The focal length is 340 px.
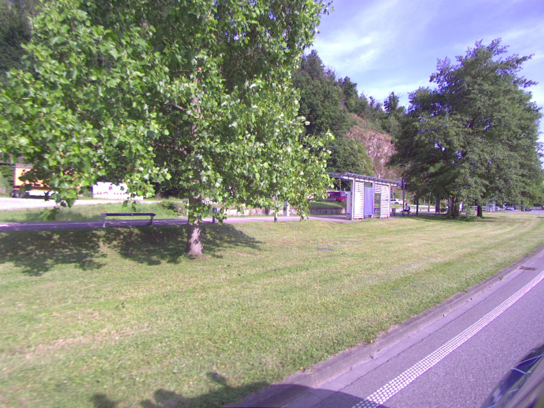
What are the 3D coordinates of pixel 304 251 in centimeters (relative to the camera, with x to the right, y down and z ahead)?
(99, 143, 1068)

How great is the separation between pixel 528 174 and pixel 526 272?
28787 mm

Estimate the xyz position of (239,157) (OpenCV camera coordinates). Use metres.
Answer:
(-0.72, -0.97, 7.33)

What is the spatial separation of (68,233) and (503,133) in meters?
31.7

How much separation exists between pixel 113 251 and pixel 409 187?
94.5ft

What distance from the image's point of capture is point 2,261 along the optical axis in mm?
7216

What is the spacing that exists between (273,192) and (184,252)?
2.78 metres

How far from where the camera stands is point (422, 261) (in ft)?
27.6

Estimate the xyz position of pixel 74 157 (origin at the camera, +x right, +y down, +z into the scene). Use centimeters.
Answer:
(-289, -65, 477)

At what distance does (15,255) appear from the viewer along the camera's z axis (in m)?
7.67

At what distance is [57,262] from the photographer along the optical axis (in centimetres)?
756

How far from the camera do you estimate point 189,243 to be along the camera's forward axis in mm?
8863

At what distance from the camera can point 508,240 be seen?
13.2 metres

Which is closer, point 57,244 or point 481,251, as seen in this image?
point 57,244

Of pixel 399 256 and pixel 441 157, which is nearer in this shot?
pixel 399 256

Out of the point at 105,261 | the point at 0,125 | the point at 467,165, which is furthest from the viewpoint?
the point at 467,165

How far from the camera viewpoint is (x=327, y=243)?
41.2 ft

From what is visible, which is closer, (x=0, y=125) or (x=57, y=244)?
(x=0, y=125)

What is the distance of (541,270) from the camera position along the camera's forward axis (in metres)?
7.86

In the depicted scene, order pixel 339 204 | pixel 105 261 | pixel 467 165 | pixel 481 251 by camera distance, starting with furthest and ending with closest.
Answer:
pixel 339 204 → pixel 467 165 → pixel 481 251 → pixel 105 261

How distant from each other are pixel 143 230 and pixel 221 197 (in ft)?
18.9

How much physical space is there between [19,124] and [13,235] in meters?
5.07

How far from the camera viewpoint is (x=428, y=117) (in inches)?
1058
